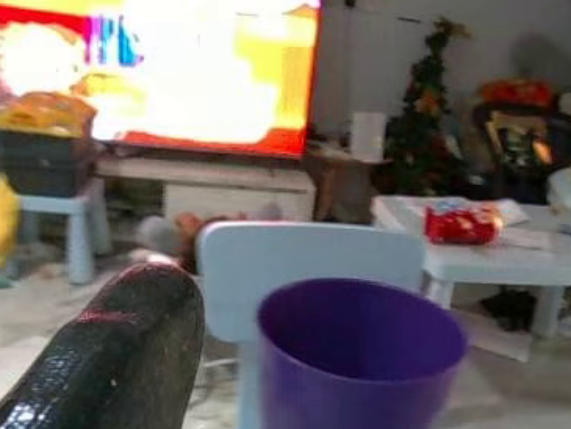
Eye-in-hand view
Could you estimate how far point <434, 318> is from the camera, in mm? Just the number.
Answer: 857
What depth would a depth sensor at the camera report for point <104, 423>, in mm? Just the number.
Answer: 66
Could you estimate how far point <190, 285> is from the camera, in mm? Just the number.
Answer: 104
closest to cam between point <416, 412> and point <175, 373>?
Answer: point <175, 373>
